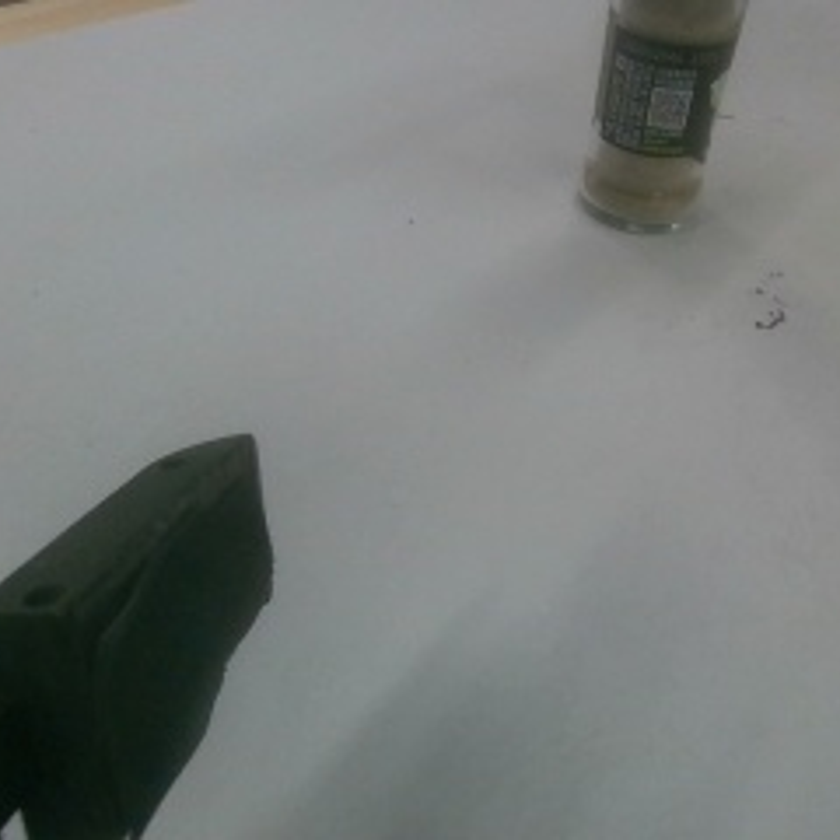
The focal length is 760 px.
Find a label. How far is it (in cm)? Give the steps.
Location: (659, 96)
Edges: (602, 80), (715, 102)
Size in pixels = sqrt((715 - 602)^2 + (102 - 80)^2) = 115 px
Actual size ≈ 3.3 cm
Depth = focal length * actual size / size in pixels = 760 * 3.3 / 115 = 21.8 cm
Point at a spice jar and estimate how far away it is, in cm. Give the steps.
Location: (670, 36)
Edges: (595, 100), (713, 119)
Size in pixels = sqrt((713 - 595)^2 + (119 - 100)^2) = 120 px
Actual size ≈ 3.4 cm
Depth = focal length * actual size / size in pixels = 760 * 3.4 / 120 = 21.5 cm
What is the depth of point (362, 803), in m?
0.126
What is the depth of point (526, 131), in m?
0.286
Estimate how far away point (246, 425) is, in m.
0.179
